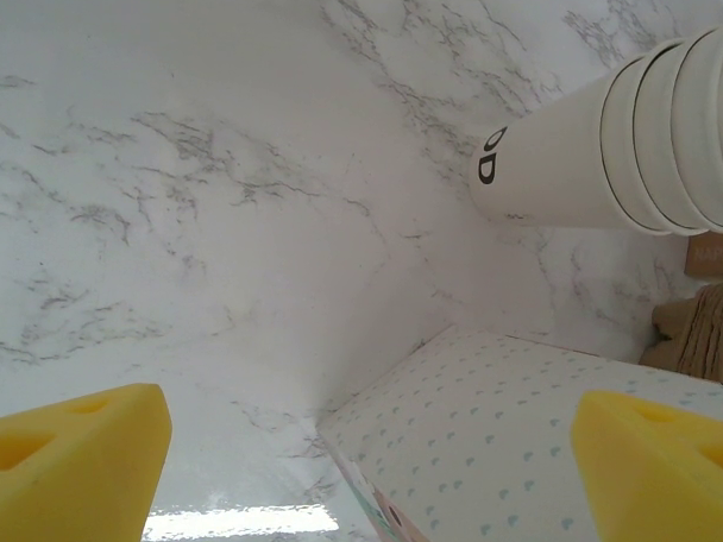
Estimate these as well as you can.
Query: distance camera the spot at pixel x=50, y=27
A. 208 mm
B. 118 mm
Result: A
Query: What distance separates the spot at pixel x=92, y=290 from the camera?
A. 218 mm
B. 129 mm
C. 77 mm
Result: A
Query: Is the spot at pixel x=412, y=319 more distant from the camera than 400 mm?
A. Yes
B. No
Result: B
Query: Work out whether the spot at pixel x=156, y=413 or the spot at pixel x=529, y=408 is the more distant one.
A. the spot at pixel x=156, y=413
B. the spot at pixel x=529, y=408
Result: B
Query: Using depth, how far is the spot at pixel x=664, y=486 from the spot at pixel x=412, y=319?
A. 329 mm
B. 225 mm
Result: B
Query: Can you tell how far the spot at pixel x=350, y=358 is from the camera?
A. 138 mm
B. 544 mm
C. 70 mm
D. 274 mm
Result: D
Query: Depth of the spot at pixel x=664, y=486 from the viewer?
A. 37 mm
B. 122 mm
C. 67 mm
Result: C
